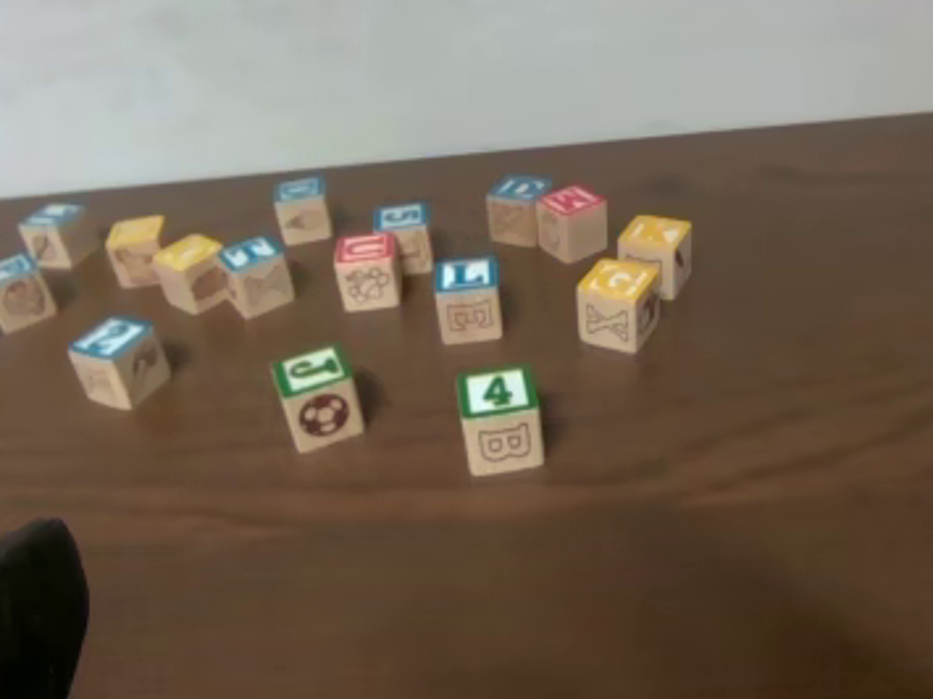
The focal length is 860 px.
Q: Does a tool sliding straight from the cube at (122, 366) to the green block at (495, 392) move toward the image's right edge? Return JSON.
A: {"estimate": "yes"}
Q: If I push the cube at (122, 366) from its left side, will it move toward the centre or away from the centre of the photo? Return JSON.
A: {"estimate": "toward the centre"}
